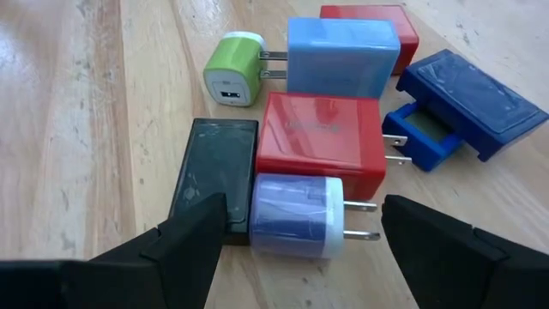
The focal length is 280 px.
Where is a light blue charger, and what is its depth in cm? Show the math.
Pixel: (344, 51)
Edge pixels: (288, 55), (397, 60)
Apparent span = √((397 − 288)² + (60 − 55)²) = 109 px
Actual span ≈ 5.5 cm
Depth = focal length × actual span / apparent span = 280 × 5.5 / 109 = 14.1 cm
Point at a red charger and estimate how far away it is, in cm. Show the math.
Pixel: (321, 138)
Edge pixels: (259, 141), (383, 151)
Apparent span = √((383 − 259)² + (151 − 141)²) = 124 px
Actual span ≈ 5.5 cm
Depth = focal length × actual span / apparent span = 280 × 5.5 / 124 = 12.4 cm
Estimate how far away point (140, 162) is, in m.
0.15
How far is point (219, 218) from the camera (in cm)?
9.5
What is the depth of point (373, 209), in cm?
12.5
